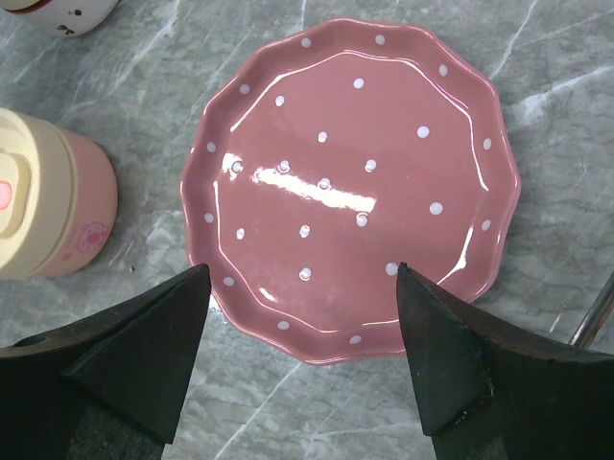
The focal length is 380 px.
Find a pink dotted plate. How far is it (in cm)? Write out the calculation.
Location: (350, 155)
Edge pixels: (325, 23), (374, 355)
Apparent size = sqrt((374 - 325)^2 + (355 - 23)^2) = 336 px
Actual size: about 19.0 cm
Distance = focal length * actual size / apparent size = 380 * 19.0 / 336 = 21.5 cm
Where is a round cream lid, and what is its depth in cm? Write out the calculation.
Location: (35, 163)
Edge pixels: (36, 119), (36, 267)
Apparent size = 267 - 119 = 148 px
Actual size: about 9.8 cm
Distance = focal length * actual size / apparent size = 380 * 9.8 / 148 = 25.2 cm
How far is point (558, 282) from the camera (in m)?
0.190
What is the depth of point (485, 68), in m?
0.212
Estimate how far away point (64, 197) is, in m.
0.246
